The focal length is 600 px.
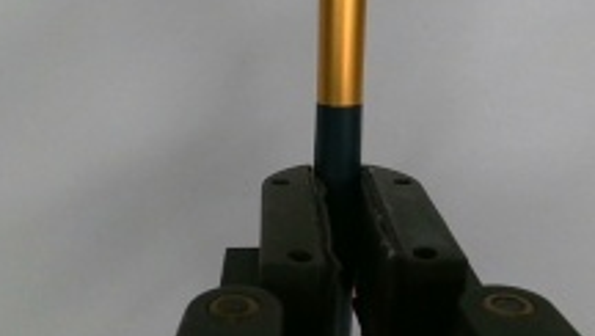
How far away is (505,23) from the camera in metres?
0.140

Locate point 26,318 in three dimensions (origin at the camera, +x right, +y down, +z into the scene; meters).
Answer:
(-0.065, 0.036, 0.141)

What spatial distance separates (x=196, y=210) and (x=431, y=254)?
0.245 feet

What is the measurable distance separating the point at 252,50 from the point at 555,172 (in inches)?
3.07

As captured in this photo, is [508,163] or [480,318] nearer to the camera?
[480,318]

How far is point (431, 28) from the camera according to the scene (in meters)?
0.140

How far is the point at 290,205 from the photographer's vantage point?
0.089 m

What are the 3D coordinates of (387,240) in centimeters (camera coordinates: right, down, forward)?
(1.2, 1.0, 8.2)

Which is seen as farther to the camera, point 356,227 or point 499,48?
point 499,48

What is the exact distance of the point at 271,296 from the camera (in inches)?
2.87

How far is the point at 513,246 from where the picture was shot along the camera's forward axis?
14.7cm

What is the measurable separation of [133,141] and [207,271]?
0.035 metres

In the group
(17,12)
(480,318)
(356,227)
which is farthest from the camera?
(17,12)

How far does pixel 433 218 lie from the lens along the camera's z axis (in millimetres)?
86

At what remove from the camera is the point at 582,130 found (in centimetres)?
14.4

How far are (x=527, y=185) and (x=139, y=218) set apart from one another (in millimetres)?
93

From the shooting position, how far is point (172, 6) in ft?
0.445

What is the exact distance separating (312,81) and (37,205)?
70 mm

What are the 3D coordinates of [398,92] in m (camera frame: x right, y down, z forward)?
(0.023, -0.017, 0.141)

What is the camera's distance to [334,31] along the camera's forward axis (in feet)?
0.275

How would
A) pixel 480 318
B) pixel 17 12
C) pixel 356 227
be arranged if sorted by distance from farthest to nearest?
pixel 17 12
pixel 356 227
pixel 480 318

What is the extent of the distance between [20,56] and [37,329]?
2.52 inches

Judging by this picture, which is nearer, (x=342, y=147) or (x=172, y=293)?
(x=342, y=147)
